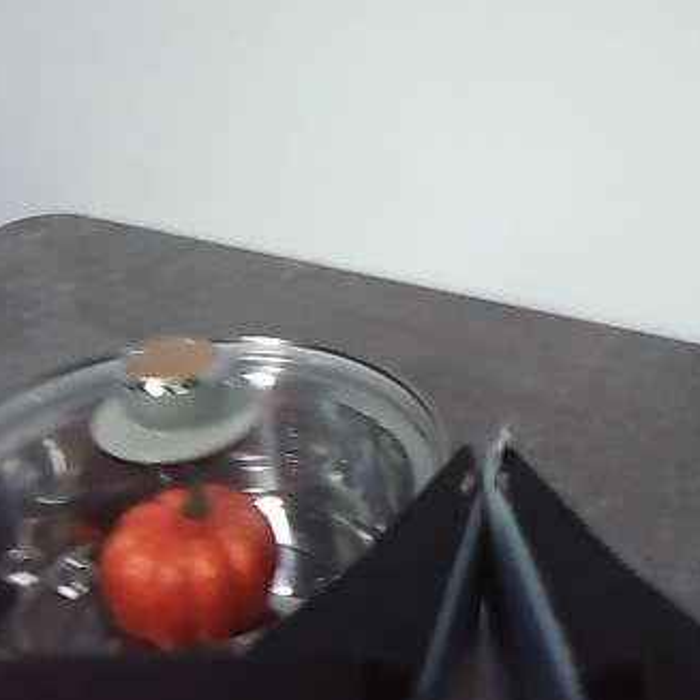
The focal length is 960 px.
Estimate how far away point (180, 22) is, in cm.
93.6
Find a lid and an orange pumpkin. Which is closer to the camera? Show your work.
Lid: pixel (13, 491), depth: about 48.0 cm
Orange pumpkin: pixel (191, 555), depth: about 43.6 cm
Comparison: 43.6 < 48.0
Closer to the camera: orange pumpkin
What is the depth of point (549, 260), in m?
0.88
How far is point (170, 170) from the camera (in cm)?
101.7
